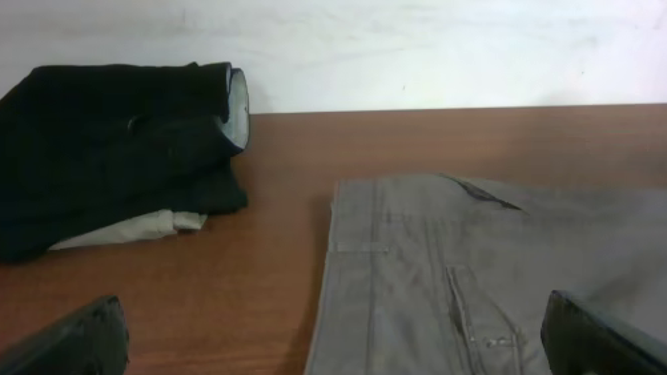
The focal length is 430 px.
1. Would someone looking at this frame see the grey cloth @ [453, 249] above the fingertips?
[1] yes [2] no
[1] yes
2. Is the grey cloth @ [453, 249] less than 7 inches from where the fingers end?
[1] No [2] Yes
[1] No
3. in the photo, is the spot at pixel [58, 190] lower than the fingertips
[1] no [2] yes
[1] no
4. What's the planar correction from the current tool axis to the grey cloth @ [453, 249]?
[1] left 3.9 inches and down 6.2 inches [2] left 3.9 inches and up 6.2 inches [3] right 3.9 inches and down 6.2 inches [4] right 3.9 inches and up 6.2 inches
[3] right 3.9 inches and down 6.2 inches
